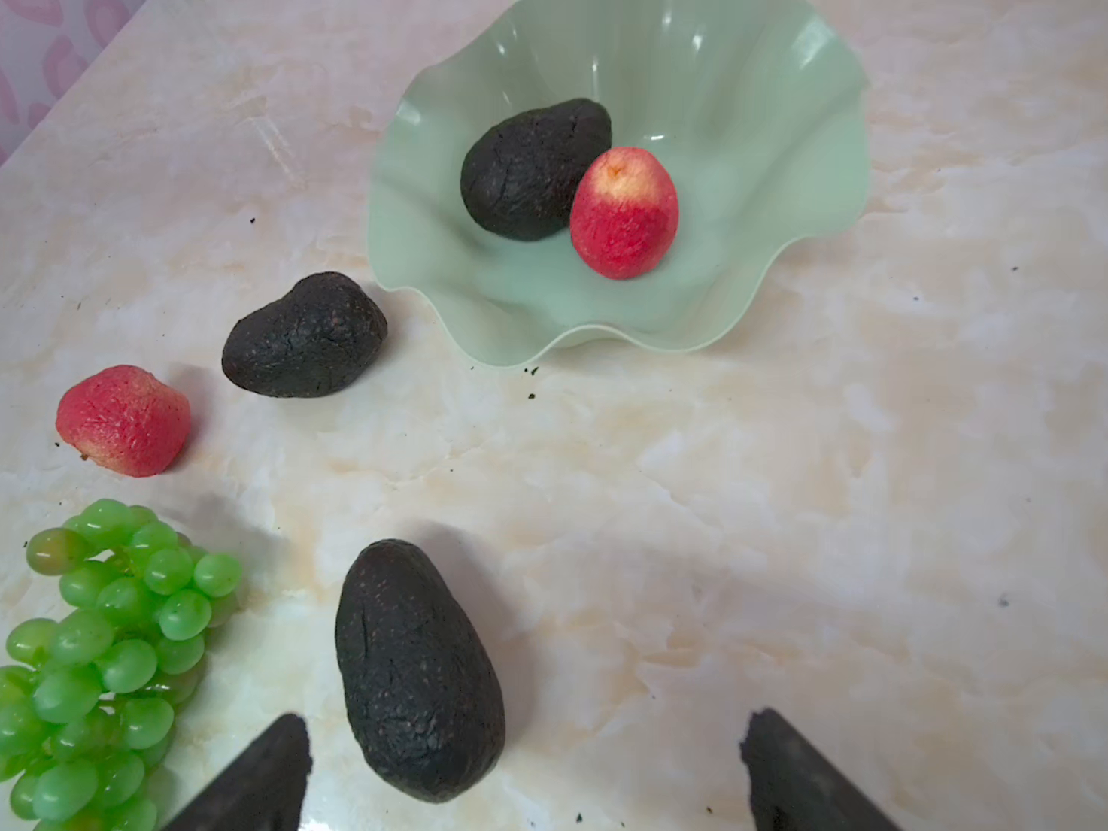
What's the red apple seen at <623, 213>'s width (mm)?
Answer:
51mm.
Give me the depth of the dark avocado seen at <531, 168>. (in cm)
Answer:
25.1cm.
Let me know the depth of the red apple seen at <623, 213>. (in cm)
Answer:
23.0cm.
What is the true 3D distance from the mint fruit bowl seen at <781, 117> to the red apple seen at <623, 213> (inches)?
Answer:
3.5in.
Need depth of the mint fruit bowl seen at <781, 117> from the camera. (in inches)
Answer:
9.4in.
